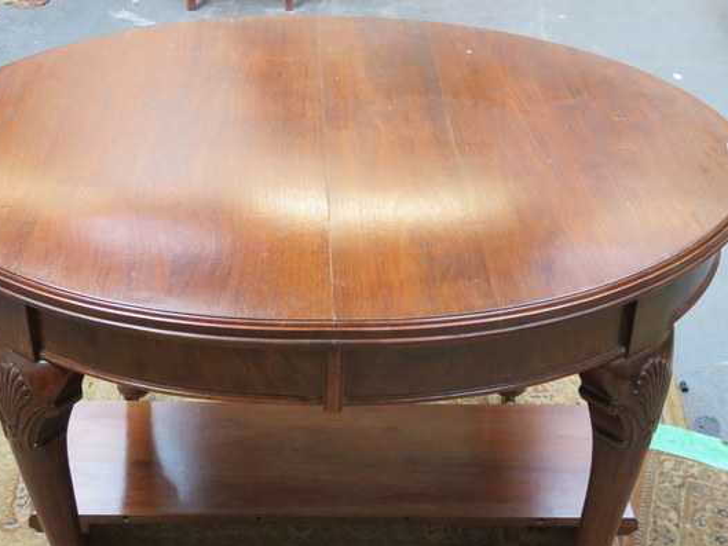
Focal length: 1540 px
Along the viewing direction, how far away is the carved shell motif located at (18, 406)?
2.16 meters
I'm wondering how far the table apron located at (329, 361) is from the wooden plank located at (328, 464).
0.75 meters
